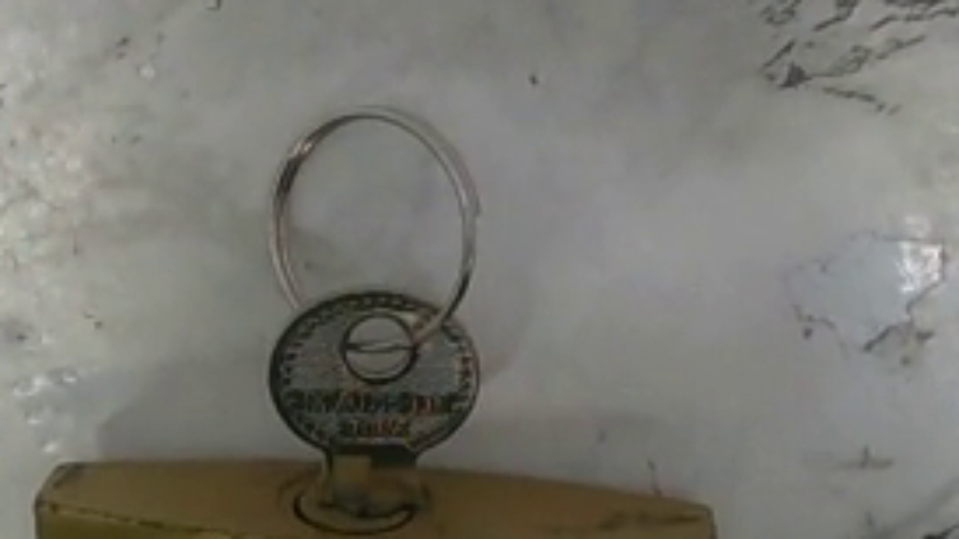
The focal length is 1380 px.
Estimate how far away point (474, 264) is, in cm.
13.7
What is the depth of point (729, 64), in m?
0.129
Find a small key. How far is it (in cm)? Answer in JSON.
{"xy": [369, 376], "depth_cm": 13.6}
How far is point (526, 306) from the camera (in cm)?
13.8
